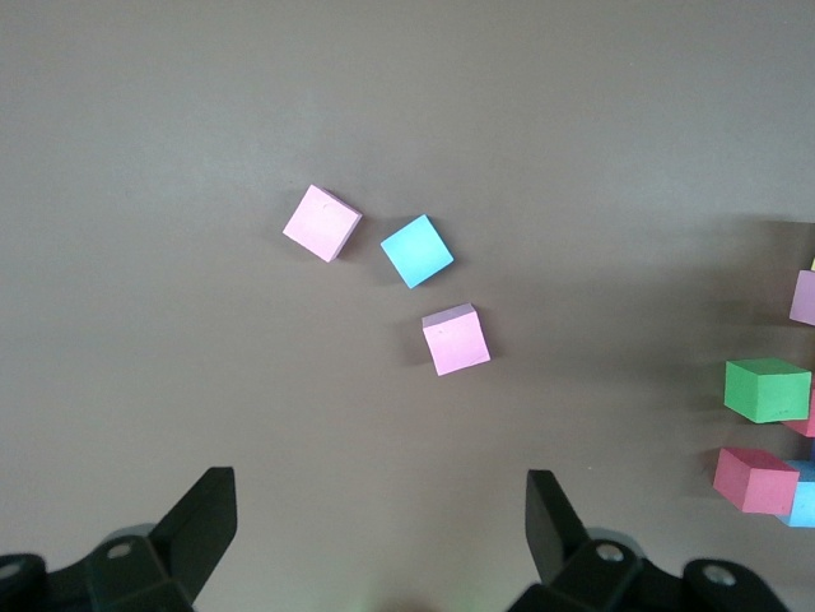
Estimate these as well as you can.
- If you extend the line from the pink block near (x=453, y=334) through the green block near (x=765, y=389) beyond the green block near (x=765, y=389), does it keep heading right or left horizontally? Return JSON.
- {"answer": "right"}
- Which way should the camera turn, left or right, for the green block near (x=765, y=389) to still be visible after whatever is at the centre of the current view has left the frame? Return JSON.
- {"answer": "right"}
